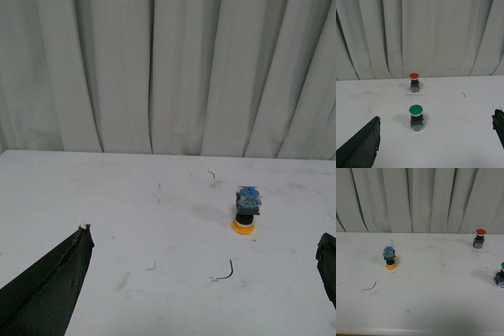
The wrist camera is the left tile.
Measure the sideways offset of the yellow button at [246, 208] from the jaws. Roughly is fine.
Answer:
10 centimetres right
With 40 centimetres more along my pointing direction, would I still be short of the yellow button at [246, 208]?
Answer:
no
